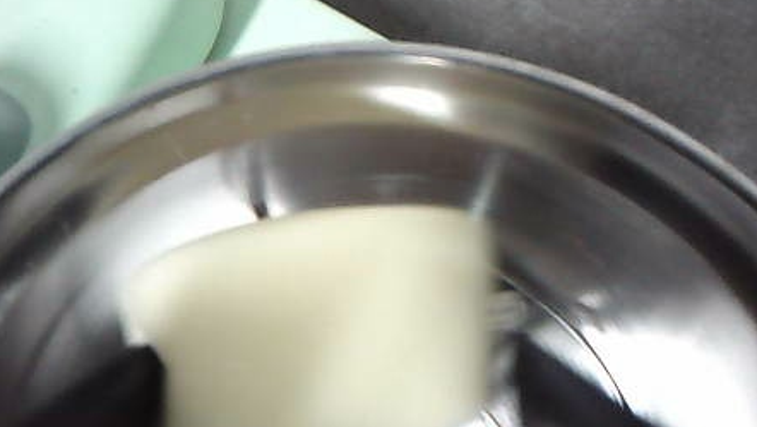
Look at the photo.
[request] In the wrist camera, up or down from the end effector centerline, how far is the smooth cream-white block bun?
[reply] Up: 0.4 cm
[request] Measure the sideways offset of the smooth cream-white block bun from the jaws.
[reply] Left: 0.4 cm
[request] How far is the smooth cream-white block bun from where the picture was taken?
[reply] 12.2 cm
